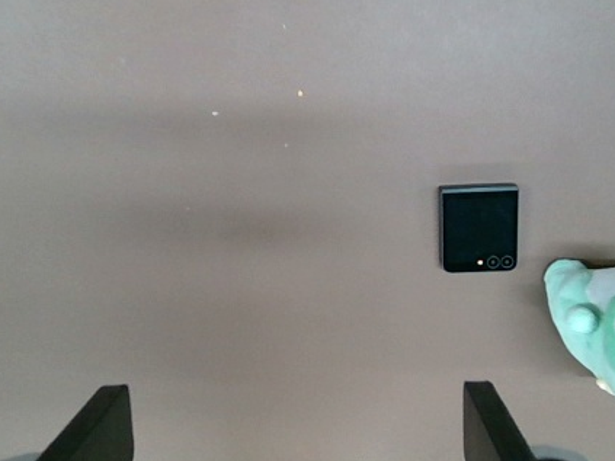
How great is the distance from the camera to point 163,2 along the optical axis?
50.2cm

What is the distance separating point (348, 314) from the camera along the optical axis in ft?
1.876

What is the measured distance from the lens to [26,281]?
0.597 meters

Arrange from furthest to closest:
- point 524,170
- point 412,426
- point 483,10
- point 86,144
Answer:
point 412,426 → point 86,144 → point 524,170 → point 483,10

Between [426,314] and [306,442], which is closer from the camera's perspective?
[426,314]

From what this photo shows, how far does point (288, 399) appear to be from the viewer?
606 millimetres

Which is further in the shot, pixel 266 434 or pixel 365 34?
pixel 266 434

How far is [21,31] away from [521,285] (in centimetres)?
53.4

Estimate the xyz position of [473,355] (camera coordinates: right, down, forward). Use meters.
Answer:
(0.168, 0.126, 0.571)

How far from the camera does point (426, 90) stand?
50.1 cm

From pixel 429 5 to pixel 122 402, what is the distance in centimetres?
43.3

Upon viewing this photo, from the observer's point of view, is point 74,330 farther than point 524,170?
Yes

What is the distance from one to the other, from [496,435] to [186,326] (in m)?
0.502

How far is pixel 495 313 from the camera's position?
1.825ft

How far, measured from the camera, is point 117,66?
0.523 metres

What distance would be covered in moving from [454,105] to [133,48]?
0.301m

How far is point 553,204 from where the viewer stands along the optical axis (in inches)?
20.43

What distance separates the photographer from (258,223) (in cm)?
55.3

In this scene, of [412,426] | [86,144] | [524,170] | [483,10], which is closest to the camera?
[483,10]

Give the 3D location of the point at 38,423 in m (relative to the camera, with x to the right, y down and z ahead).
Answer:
(-0.295, 0.212, 0.646)

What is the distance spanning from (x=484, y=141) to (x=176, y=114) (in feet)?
0.949

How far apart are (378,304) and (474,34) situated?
0.273 metres

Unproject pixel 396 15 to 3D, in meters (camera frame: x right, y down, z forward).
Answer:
(0.079, -0.191, 0.484)
